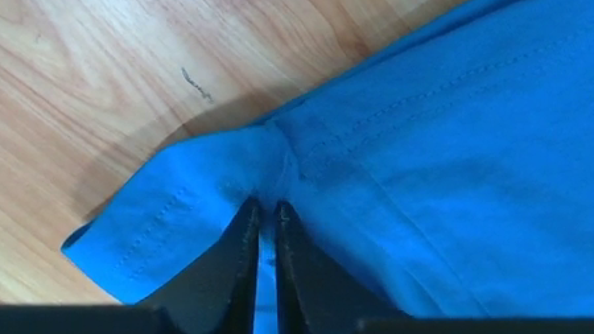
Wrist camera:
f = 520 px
Which way is the fabric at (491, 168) from the gripper, left or right? Tell me briefly.
That's right.

How far in front of the tool tip does the fabric sit along the tool axis, ignoring sideways offset? Tell me briefly.
Approx. 0.008 m.

